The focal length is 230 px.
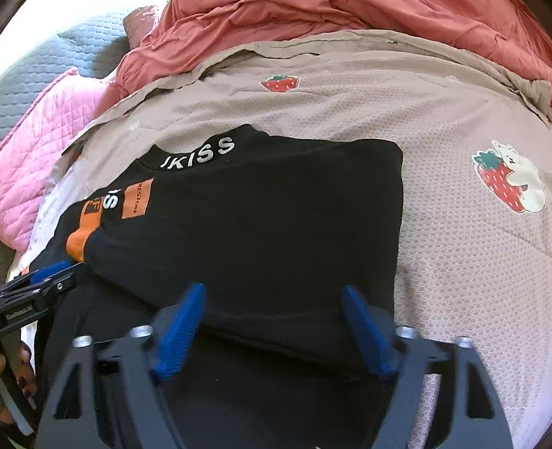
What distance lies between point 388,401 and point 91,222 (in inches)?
11.99

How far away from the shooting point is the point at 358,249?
0.130 metres

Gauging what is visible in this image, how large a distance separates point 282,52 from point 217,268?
1.292ft

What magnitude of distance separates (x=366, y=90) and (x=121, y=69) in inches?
28.71

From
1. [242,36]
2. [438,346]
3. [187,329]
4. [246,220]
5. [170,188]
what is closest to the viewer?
[438,346]

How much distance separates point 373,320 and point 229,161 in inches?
6.99

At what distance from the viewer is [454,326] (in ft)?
0.301

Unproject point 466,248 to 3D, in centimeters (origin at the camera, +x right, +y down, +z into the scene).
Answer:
(13.0, 1.6, 11.3)

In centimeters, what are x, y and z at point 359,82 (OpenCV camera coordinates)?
(10.7, -18.2, 23.3)

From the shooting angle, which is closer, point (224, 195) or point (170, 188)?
point (224, 195)

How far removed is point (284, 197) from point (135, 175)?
0.205 metres

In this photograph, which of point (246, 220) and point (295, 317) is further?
point (246, 220)

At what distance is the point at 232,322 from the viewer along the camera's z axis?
0.411 feet

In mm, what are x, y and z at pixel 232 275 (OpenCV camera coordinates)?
(-29, 33, 143)

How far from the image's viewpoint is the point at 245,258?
0.147m

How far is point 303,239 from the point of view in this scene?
143mm

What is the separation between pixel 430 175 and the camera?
150 millimetres

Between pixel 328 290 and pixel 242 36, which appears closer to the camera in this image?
pixel 328 290

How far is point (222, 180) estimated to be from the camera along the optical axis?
189mm

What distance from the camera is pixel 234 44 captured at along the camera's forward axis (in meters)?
0.362

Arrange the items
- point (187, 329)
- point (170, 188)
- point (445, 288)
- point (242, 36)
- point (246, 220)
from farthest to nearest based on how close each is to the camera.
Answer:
1. point (242, 36)
2. point (170, 188)
3. point (246, 220)
4. point (445, 288)
5. point (187, 329)

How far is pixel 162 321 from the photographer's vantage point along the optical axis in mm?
78

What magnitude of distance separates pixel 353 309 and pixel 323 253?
0.045 meters
